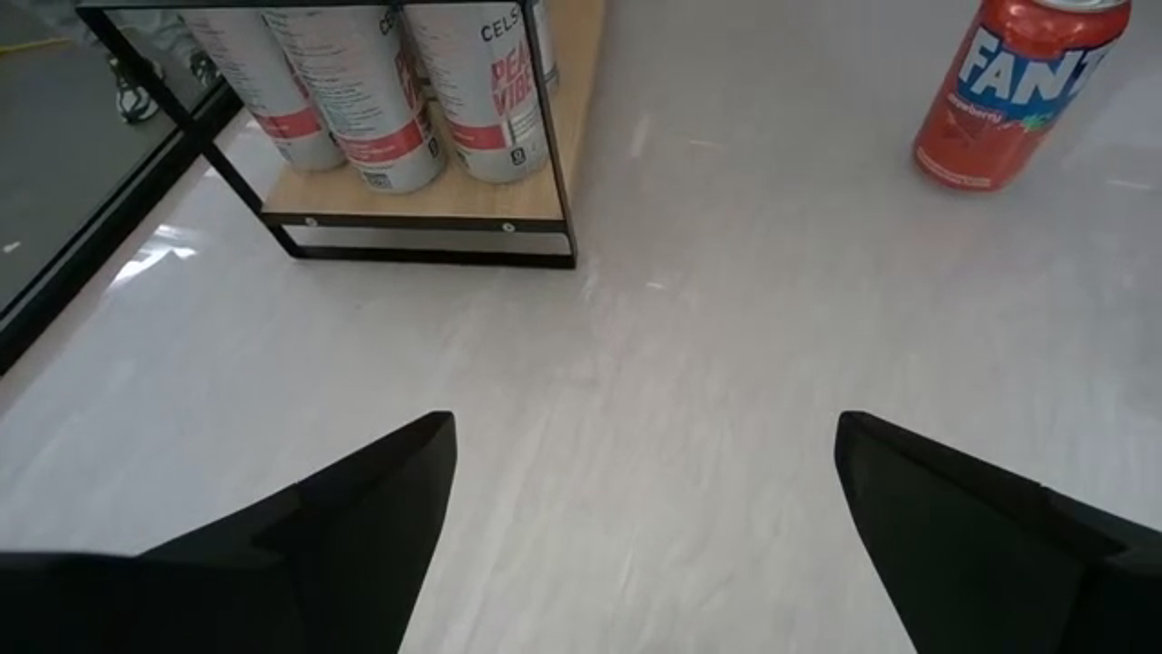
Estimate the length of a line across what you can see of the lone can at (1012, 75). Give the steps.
Physical size ≈ 6.5 cm
Endpoints: (965, 40), (1063, 113)
Size in pixels = √((1063 − 965)² + (113 − 40)²) = 122 px
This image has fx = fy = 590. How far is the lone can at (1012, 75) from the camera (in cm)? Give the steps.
Depth = focal length × physical size / size in pixels = 590 × 6.5 / 122 = 31.4 cm
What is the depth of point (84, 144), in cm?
193.6
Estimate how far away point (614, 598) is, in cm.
27.8
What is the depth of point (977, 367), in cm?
31.6
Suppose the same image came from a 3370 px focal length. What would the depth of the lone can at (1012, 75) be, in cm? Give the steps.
Depth = focal length × physical size / size in pixels = 3370 × 6.5 / 122 = 179.5 cm
